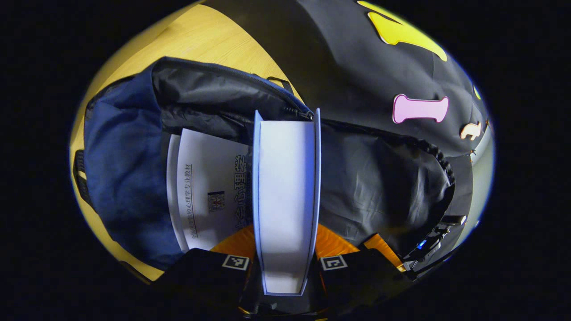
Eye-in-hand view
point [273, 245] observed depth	9.1 centimeters
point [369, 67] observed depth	25.9 centimeters
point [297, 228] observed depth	9.2 centimeters
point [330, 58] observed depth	27.6 centimeters
